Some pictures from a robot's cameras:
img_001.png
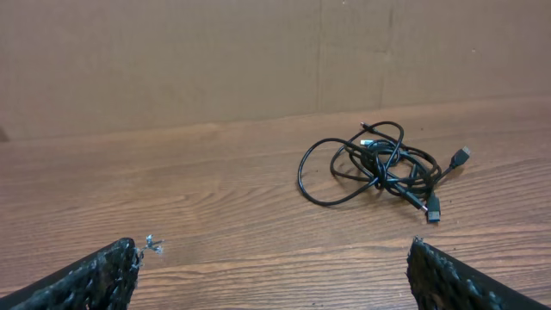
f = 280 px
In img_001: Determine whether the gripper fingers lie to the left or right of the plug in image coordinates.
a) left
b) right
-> a) left
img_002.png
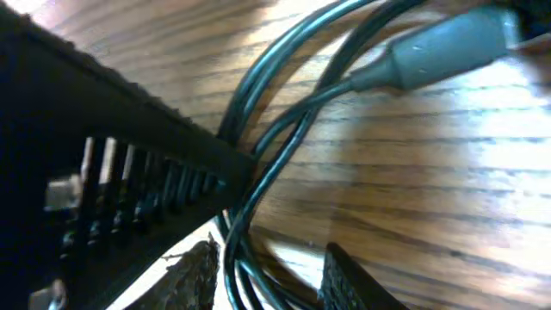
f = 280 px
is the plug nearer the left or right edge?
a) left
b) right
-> b) right
